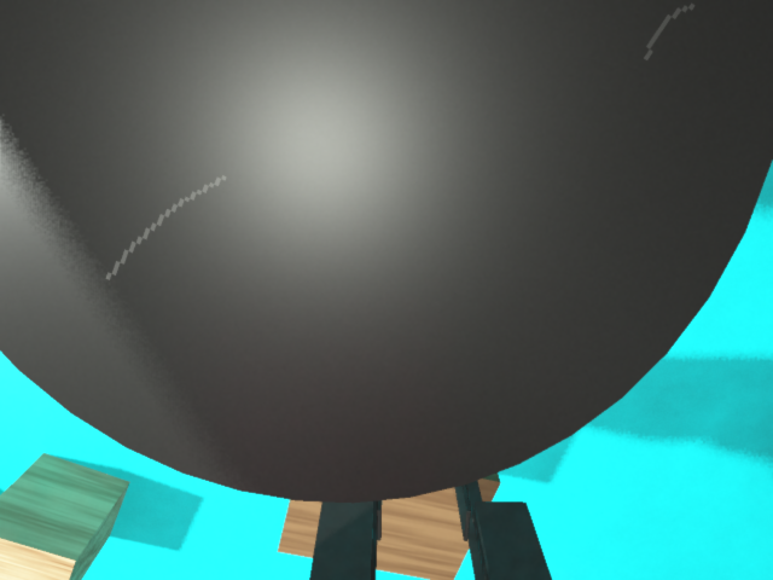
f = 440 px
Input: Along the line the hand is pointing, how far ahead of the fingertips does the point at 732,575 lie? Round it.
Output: 3 inches
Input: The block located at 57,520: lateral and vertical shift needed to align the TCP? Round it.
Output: 7 inches to the left and 3 inches down
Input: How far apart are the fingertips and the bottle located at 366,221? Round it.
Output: 6 inches
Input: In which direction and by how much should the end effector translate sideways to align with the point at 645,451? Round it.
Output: 5 inches to the right
